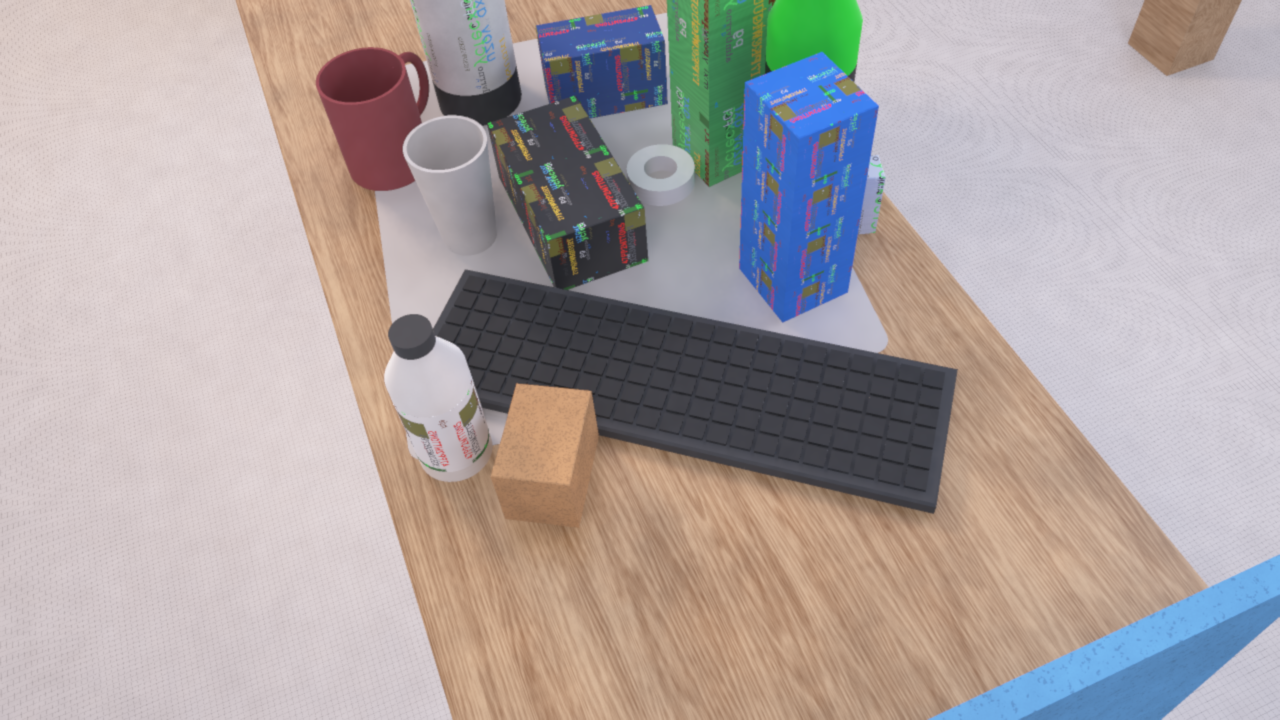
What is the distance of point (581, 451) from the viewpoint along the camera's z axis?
0.744m

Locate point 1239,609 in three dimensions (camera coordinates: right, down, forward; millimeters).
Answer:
(352, 147, 596)

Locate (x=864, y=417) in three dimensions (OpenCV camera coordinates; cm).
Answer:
(17.6, 4.5, 79.2)

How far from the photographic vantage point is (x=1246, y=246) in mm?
1946

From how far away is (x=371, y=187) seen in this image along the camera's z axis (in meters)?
0.995

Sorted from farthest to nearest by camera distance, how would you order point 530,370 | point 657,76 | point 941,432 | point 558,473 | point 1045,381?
point 1045,381, point 657,76, point 530,370, point 941,432, point 558,473

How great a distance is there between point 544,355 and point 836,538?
279 millimetres

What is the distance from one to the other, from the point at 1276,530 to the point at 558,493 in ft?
4.542

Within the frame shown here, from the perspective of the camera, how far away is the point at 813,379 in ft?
2.667

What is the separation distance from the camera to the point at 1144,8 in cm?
223.7

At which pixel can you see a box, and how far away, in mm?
(546, 455), 728 mm

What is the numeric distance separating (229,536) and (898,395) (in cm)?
129.3

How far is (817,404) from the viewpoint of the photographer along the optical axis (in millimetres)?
802

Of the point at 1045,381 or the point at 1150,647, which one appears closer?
the point at 1150,647

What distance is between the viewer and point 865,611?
2.341 ft

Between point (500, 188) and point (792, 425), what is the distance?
391 mm

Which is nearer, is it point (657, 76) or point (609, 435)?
point (609, 435)

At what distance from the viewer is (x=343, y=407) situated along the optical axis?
1.841 m
